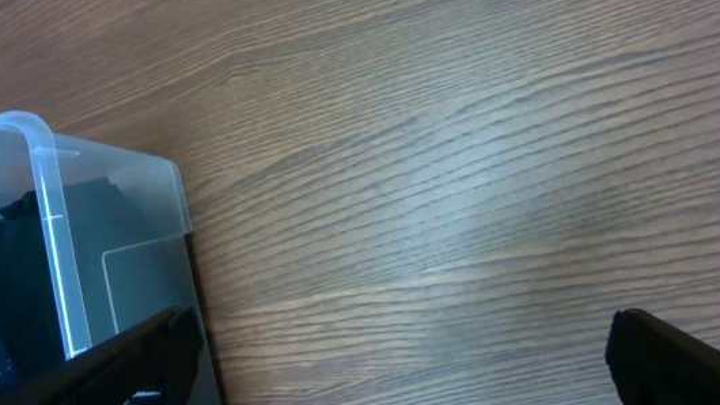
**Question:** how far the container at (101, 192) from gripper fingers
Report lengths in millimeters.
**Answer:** 299 mm.

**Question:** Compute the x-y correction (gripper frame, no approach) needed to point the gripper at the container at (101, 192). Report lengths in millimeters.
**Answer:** Left by 213 mm, down by 70 mm.

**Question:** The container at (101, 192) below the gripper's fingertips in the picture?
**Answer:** No.

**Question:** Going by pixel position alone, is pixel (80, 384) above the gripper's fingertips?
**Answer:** No.

